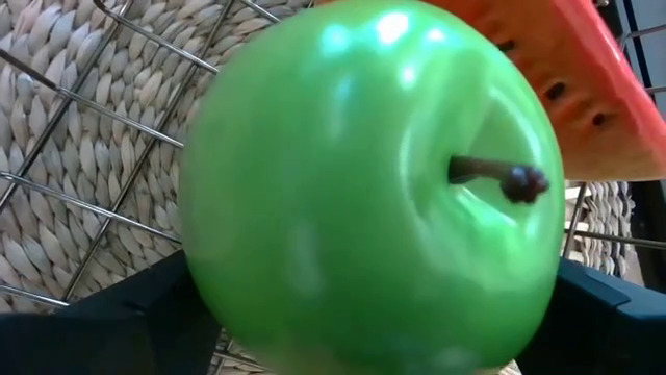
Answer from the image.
Input: To center the gripper's aim on the watermelon slice at (552, 34), which vertical direction in the camera picture?
(A) up
(B) down
Output: (A) up
Input: In which lateral direction, left or right, does the watermelon slice at (552, 34) sit relative to the gripper?
(A) right
(B) left
Output: (A) right
Input: Are my finger tips less than 3 cm off from the green apple at (373, 258)?
(A) No
(B) Yes
Output: (A) No
